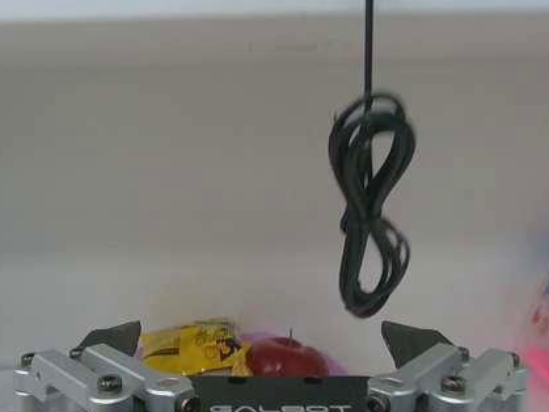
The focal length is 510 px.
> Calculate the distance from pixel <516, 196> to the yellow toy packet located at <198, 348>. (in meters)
Roughly 0.353 m.
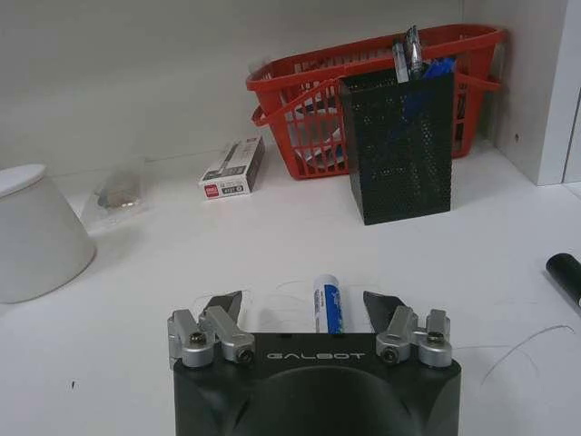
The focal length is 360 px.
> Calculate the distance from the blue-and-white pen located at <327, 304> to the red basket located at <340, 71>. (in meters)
Roughly 0.215 m.
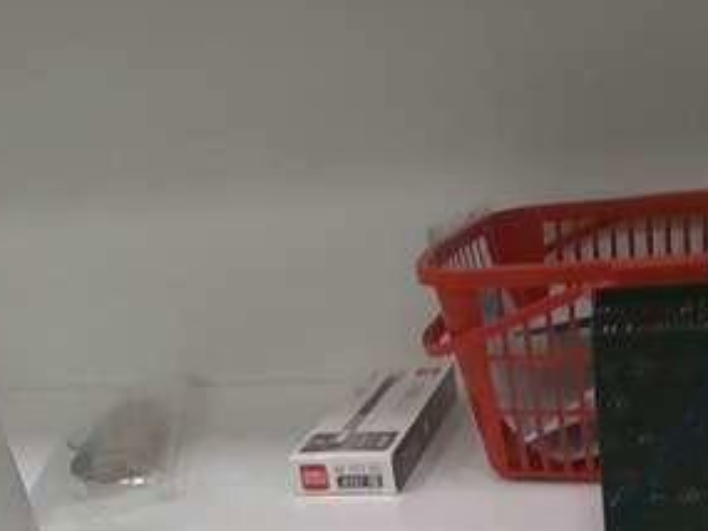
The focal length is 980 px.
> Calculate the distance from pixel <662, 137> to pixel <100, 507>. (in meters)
Roughly 0.384 m.
